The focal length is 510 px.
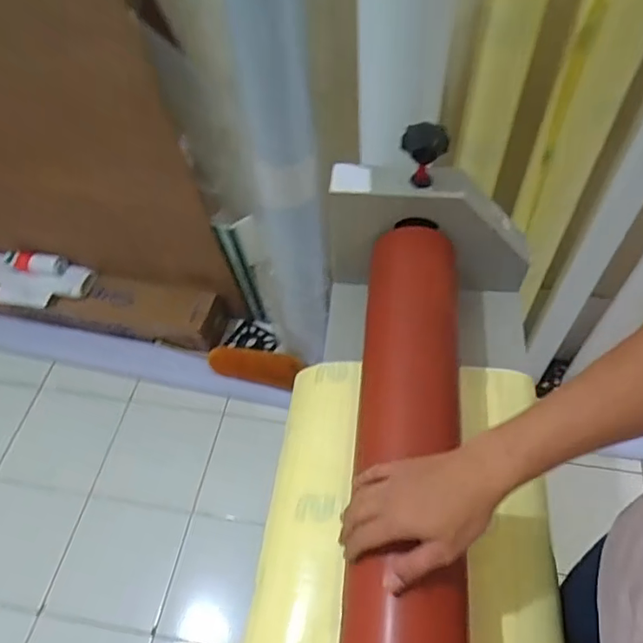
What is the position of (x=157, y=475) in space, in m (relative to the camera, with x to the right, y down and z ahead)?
(-0.469, 0.443, 1.458)

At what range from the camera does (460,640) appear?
0.431 metres

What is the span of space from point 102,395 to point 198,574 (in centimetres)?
65.3

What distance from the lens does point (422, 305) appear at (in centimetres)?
68.1

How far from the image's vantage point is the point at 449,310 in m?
0.678

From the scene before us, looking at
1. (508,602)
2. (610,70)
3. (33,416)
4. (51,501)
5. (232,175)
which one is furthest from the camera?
(33,416)

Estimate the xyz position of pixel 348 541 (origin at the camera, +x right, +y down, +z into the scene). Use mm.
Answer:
(26, 215, 485)

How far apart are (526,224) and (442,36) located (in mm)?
424

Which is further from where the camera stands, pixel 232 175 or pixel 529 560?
pixel 232 175

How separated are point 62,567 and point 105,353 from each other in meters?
0.681

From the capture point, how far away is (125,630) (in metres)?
1.213

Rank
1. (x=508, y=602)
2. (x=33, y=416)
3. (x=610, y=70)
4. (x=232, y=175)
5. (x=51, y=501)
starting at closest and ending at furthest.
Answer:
(x=508, y=602) → (x=610, y=70) → (x=232, y=175) → (x=51, y=501) → (x=33, y=416)

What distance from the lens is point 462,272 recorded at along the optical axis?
31.59 inches

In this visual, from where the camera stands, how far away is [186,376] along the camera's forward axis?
1597mm

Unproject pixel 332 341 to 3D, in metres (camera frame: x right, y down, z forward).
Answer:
(0.021, 0.037, 0.909)

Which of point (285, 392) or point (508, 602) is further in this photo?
point (285, 392)

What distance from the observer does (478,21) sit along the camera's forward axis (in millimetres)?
1013

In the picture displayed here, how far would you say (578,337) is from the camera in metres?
1.444

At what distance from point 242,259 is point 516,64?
31.13 inches

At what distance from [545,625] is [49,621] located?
3.994 ft

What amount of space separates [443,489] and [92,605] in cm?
119.7

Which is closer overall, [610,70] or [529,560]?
[529,560]

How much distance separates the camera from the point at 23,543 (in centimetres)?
128.5
